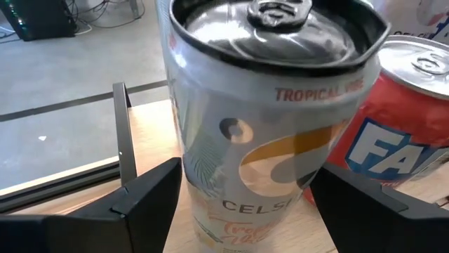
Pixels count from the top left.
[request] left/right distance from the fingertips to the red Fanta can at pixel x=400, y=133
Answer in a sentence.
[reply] The sideways correction needed to align the end effector with the red Fanta can at pixel x=400, y=133 is 7.1 centimeters right.
